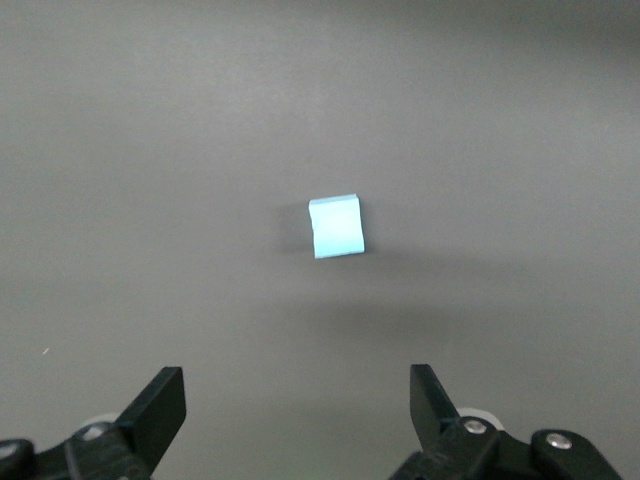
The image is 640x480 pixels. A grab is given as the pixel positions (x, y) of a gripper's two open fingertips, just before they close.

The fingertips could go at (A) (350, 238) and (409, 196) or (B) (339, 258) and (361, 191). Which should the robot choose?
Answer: B

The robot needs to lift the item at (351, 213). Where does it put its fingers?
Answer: [[305, 228], [367, 220]]

